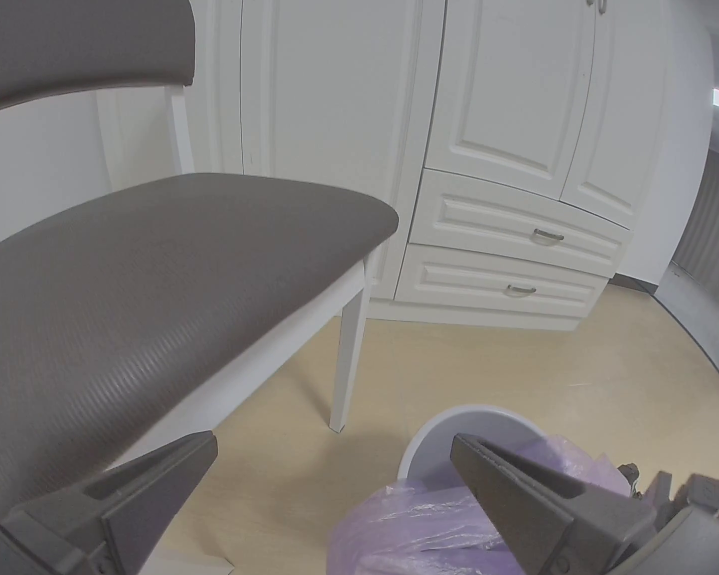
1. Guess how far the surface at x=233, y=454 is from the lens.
0.392 metres
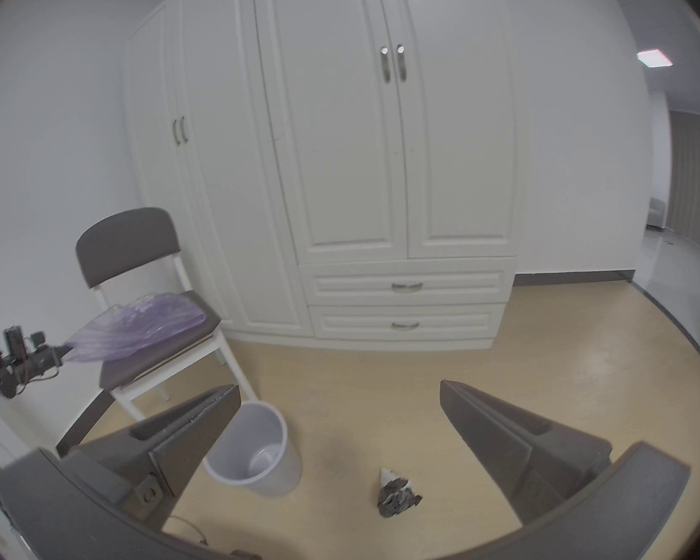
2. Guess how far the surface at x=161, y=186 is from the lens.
0.720 metres
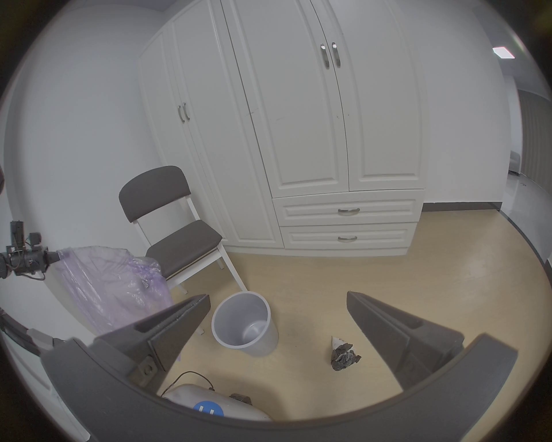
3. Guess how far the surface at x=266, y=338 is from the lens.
0.436 metres
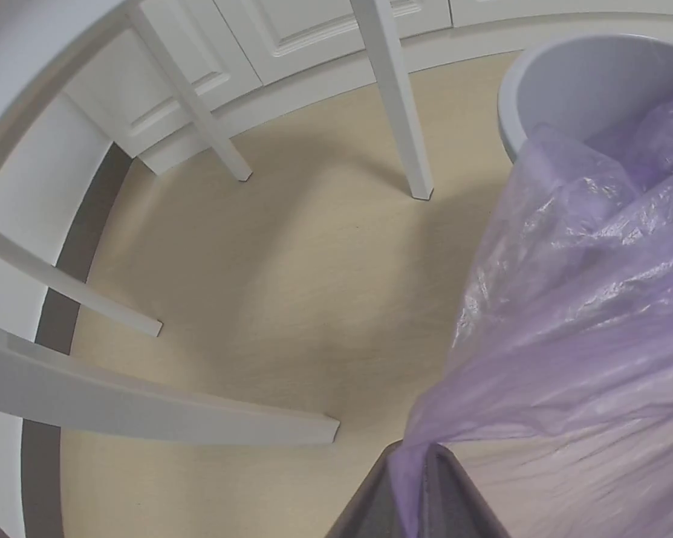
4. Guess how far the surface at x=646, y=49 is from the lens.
0.130 metres
